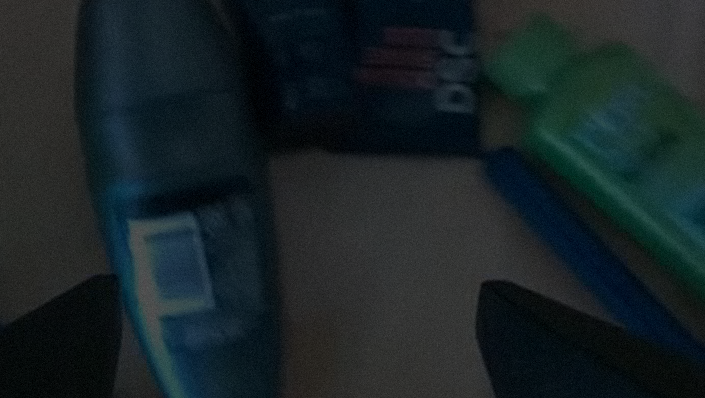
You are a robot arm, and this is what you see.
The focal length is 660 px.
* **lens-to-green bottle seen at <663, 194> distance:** 18 centimetres
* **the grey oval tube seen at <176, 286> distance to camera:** 15 centimetres
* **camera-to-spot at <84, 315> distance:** 8 centimetres
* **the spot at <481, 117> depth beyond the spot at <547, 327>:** 11 centimetres
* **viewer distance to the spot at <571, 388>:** 9 centimetres
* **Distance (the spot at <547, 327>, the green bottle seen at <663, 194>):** 11 centimetres
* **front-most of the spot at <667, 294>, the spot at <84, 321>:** the spot at <84, 321>
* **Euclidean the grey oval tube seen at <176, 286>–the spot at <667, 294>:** 14 centimetres
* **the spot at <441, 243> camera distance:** 20 centimetres
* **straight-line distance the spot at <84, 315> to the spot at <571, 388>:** 6 centimetres
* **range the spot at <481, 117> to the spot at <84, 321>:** 15 centimetres
